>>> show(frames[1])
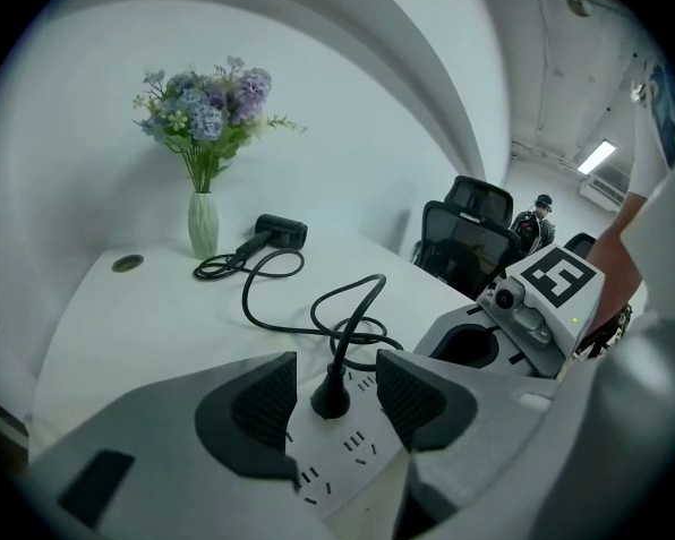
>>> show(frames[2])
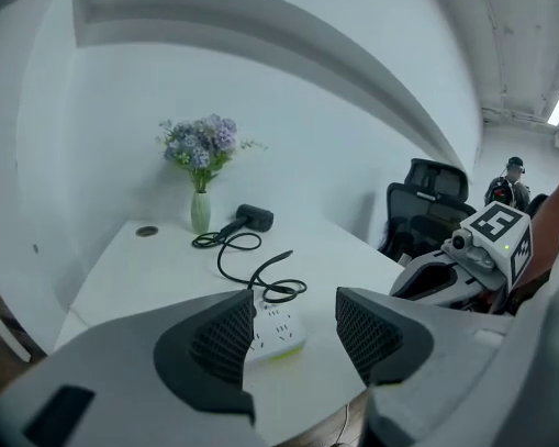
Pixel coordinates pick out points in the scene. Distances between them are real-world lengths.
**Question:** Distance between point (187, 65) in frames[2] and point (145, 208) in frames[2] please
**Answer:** 19.5 inches

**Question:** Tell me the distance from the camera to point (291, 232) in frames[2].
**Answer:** 24.3 inches

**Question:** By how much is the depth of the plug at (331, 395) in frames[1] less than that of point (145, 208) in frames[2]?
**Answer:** 15.6 inches

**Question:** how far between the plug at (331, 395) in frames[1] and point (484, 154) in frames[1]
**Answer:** 70.1 inches

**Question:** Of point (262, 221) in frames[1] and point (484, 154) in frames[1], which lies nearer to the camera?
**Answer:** point (262, 221) in frames[1]

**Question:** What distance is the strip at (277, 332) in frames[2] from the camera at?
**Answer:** 8.9 inches

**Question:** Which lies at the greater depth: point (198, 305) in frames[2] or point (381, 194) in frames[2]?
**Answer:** point (381, 194) in frames[2]

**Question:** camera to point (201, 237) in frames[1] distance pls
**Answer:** 10.5 inches

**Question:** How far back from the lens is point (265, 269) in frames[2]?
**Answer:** 15.9 inches

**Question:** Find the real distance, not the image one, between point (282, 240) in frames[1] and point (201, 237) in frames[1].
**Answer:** 7.2 inches

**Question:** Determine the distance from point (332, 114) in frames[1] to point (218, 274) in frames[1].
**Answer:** 21.1 inches

